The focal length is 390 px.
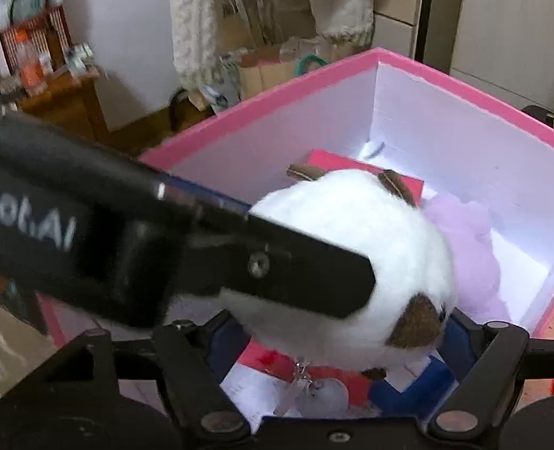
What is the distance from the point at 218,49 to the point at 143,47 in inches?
23.26

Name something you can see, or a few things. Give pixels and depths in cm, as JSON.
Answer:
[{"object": "box", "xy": [493, 102], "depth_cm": 22.9}]

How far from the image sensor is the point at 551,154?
209 millimetres

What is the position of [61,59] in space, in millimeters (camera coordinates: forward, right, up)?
(949, -637, 460)

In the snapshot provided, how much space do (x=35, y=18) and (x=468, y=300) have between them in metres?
1.286

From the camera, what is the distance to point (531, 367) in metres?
0.078

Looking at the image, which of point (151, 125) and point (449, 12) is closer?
point (449, 12)

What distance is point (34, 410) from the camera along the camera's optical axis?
56 mm

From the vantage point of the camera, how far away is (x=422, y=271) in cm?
10.6

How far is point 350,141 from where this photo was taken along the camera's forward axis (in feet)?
1.096

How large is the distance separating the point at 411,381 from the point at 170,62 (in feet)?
4.948

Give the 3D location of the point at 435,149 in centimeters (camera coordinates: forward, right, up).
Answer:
(29.4, 12.4, 6.1)

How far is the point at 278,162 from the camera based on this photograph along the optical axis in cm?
28.8

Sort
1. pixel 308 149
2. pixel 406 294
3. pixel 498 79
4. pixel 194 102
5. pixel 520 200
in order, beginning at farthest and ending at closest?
pixel 194 102 > pixel 498 79 > pixel 308 149 > pixel 520 200 > pixel 406 294

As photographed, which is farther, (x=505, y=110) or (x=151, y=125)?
(x=151, y=125)

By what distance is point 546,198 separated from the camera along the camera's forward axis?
0.227 metres

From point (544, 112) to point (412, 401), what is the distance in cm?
73.9

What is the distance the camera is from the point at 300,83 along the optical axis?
25.8cm
